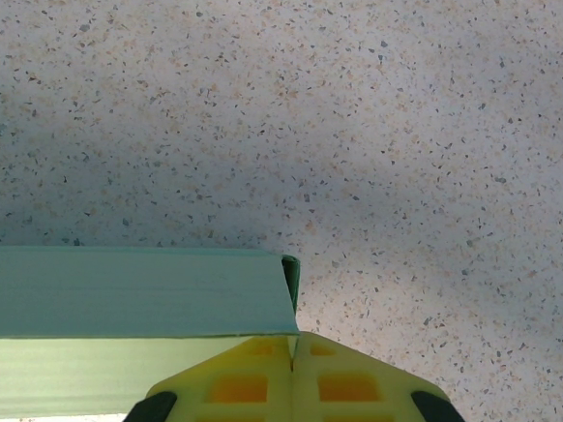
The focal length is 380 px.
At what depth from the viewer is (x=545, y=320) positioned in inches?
8.75

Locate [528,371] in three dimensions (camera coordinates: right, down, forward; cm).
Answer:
(14.5, 9.4, 21.8)

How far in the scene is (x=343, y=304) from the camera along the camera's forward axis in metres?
0.210

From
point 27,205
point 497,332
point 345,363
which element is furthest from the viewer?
point 497,332

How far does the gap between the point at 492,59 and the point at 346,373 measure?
239 millimetres

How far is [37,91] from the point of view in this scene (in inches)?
7.96

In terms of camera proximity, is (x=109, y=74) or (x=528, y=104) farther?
(x=528, y=104)

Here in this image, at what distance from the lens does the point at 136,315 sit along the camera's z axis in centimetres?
8.4

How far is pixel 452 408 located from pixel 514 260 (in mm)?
200

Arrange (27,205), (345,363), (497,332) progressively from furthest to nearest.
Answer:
(497,332)
(27,205)
(345,363)

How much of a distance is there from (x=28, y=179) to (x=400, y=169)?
0.667 ft

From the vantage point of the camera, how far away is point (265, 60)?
21.8 centimetres

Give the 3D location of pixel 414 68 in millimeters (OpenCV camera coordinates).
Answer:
(81, -87, 228)

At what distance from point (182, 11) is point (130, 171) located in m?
0.097

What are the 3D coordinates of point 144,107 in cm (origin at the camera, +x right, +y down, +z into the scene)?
(-7.5, -5.6, 20.8)

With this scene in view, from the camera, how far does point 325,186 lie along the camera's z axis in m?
0.215

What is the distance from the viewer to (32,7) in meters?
0.206

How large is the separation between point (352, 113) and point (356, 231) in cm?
6.9

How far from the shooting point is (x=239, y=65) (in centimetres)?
21.6

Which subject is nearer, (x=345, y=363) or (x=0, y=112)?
(x=345, y=363)

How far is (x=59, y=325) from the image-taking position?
81 mm

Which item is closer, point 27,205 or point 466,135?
point 27,205

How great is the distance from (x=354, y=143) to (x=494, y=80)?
102mm
